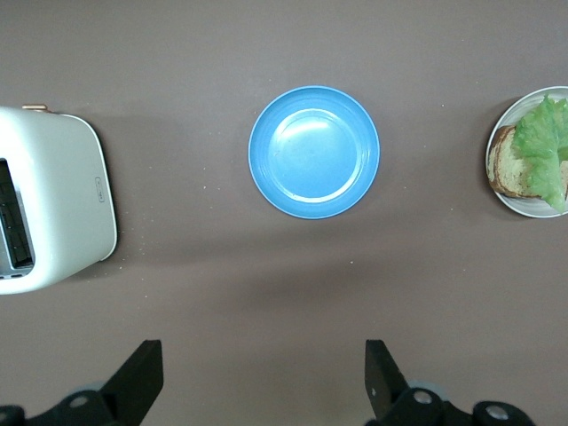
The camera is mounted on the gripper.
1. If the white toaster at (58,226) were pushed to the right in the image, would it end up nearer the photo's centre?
Yes
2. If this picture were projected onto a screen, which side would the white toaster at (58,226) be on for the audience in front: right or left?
Left
